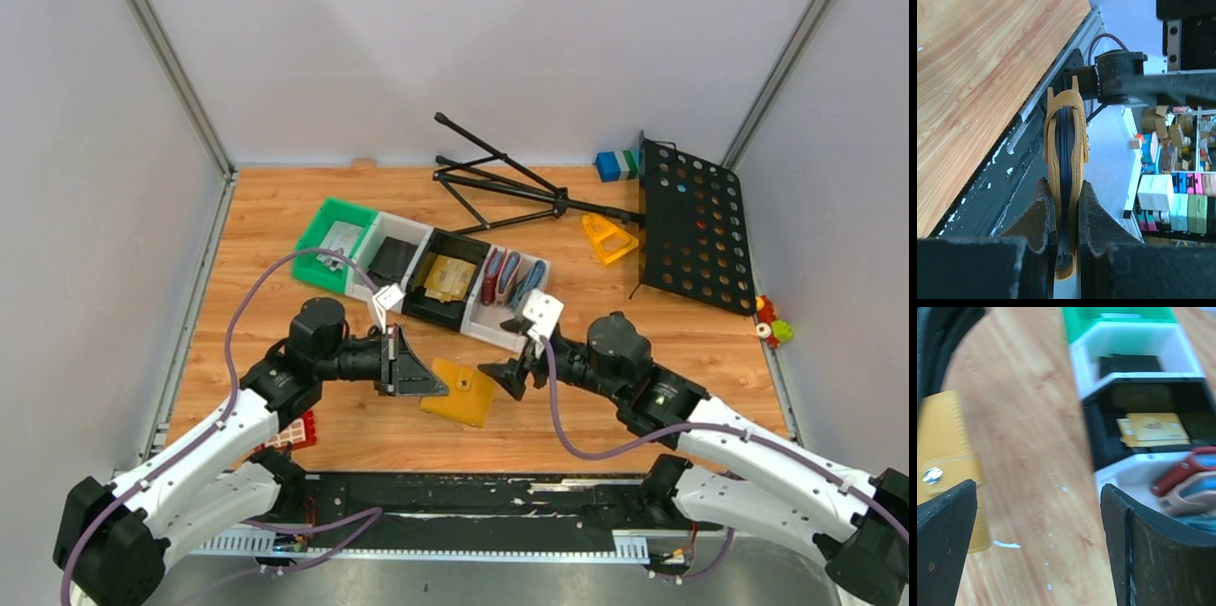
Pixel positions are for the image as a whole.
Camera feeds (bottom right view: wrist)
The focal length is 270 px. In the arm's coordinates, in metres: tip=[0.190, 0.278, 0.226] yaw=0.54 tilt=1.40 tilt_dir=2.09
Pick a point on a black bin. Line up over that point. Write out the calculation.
Black bin: pixel (1097, 440)
Where the gripper would land: (1027, 553)
Error right in the image ~ 0.090 m
Error up in the image ~ 0.143 m
Image right, in the arm's axes = (cos(yaw), sin(yaw)) = (cos(0.54), sin(0.54)) = (0.858, 0.514)
Image up, in the arm's axes = (-sin(yaw), cos(yaw)) = (-0.514, 0.858)
Move = error right * image right + error up * image up = 0.090 * (0.858, 0.514) + 0.143 * (-0.514, 0.858) = (0.004, 0.169) m
New position = tip + move = (0.190, 0.278) + (0.004, 0.169) = (0.194, 0.447) m
Length of the move = sqrt(0.004**2 + 0.169**2) = 0.169 m
Lined up to begin with (within 0.02 m)? 0.169 >= 0.02, so no
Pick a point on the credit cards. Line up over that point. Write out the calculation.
Credit cards: pixel (1152, 429)
Where the gripper would land: (1027, 553)
Error right in the image ~ 0.188 m
Error up in the image ~ 0.185 m
Image right, in the arm's axes = (cos(yaw), sin(yaw)) = (cos(0.54), sin(0.54)) = (0.858, 0.514)
Image up, in the arm's axes = (-sin(yaw), cos(yaw)) = (-0.514, 0.858)
Move = error right * image right + error up * image up = 0.188 * (0.858, 0.514) + 0.185 * (-0.514, 0.858) = (0.066, 0.255) m
New position = tip + move = (0.190, 0.278) + (0.066, 0.255) = (0.256, 0.533) m
Length of the move = sqrt(0.066**2 + 0.255**2) = 0.263 m
Lined up to begin with (within 0.02 m)? 0.263 >= 0.02, so no
